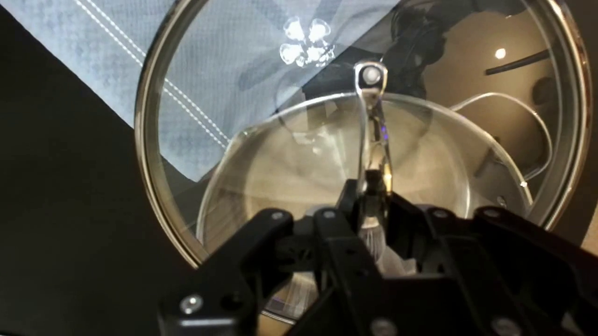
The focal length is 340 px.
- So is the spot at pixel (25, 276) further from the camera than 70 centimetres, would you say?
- nope
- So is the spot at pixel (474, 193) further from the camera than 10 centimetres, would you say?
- yep
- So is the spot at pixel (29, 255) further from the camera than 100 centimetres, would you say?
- nope
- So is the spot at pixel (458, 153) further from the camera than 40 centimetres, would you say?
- nope
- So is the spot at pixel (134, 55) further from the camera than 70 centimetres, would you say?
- nope
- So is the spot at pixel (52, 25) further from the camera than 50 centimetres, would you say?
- nope
